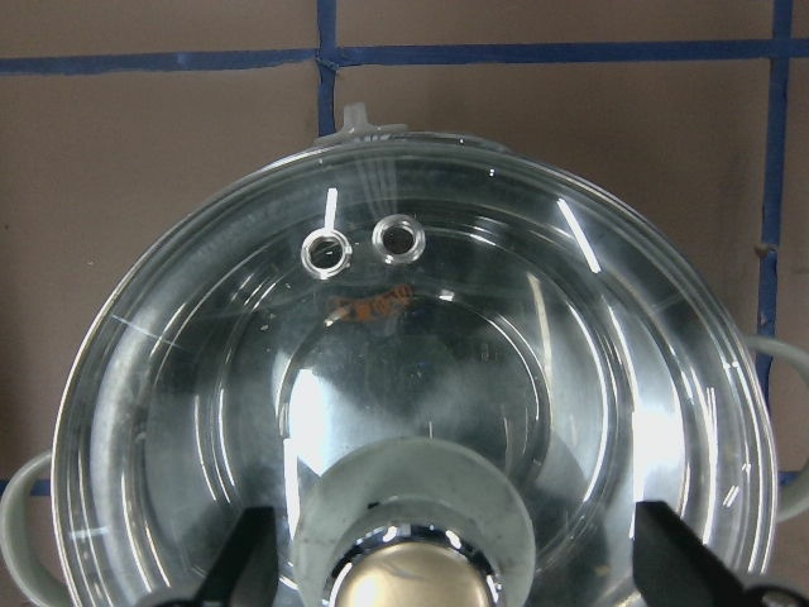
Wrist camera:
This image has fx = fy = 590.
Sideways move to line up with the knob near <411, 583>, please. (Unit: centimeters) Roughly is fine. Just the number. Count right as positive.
-1

